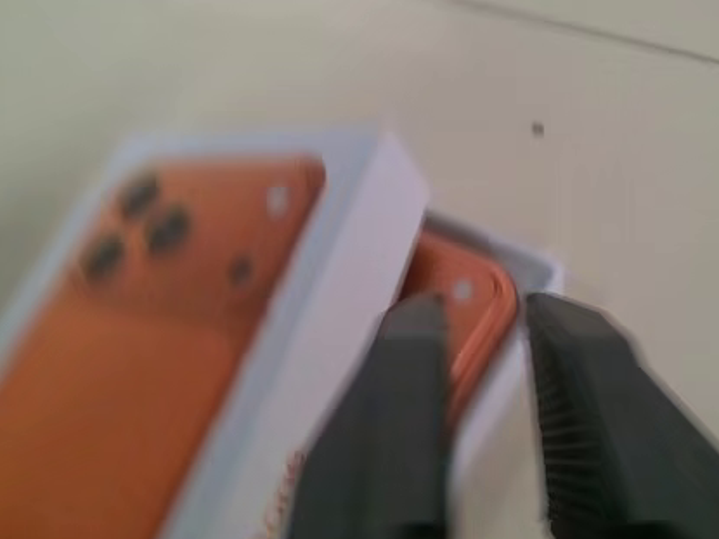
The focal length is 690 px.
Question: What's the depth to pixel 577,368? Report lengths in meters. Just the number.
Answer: 0.072

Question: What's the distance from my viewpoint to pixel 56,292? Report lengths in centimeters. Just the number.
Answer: 17.8

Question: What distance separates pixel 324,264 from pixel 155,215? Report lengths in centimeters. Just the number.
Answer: 5.8

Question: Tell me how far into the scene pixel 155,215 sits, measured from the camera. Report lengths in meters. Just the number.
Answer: 0.177

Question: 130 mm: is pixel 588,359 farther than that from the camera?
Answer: No.

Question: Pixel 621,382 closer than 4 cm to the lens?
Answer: No.

